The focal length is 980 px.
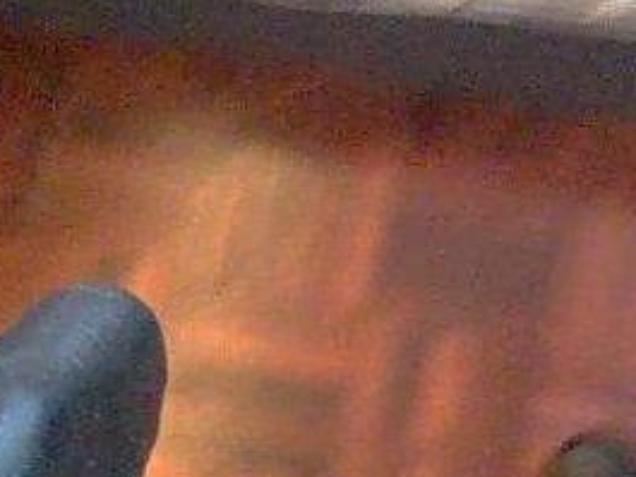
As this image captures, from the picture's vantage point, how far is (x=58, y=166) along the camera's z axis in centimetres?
78.0

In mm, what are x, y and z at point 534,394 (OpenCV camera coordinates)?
(149, 108, 653)

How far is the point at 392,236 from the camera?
689mm

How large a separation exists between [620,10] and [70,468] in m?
0.363

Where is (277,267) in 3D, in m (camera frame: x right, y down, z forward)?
(-0.028, 0.021, 0.709)

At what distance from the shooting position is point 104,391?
8.6 cm

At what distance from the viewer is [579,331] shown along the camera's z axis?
2.141ft

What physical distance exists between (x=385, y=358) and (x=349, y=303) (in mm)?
47

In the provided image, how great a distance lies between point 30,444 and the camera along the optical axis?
0.230ft

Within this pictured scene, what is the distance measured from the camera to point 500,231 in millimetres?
672

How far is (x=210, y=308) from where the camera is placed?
71.8 centimetres

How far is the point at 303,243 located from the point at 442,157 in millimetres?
118

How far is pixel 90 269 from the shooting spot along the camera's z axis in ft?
2.469

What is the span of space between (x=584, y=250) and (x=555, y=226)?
1.02 inches

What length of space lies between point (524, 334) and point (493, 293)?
36mm

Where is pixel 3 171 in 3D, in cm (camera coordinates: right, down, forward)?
(-24.8, -5.3, 79.9)

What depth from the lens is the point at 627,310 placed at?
647mm
